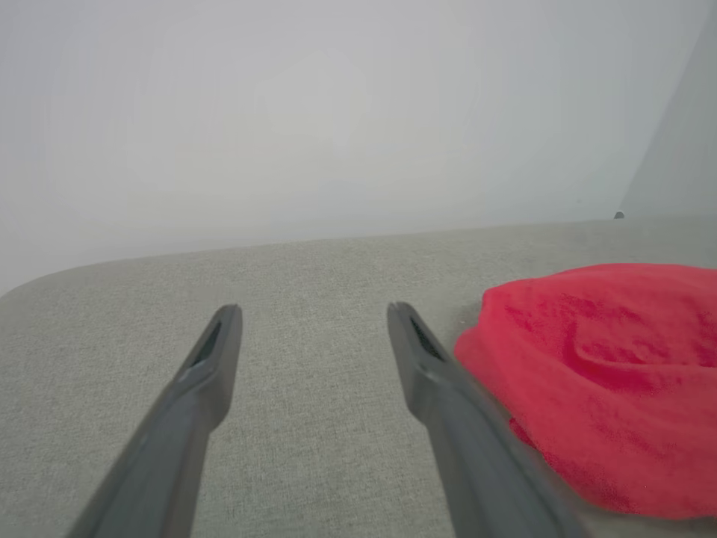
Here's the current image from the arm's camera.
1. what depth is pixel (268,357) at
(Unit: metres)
0.268 metres
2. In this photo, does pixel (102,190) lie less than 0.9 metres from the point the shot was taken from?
Yes
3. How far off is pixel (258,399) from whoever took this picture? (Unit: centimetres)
24.1 centimetres
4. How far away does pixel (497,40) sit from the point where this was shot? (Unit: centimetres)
49.6 centimetres
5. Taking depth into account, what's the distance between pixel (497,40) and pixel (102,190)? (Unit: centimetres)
56.6 centimetres
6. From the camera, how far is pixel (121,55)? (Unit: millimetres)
373 millimetres
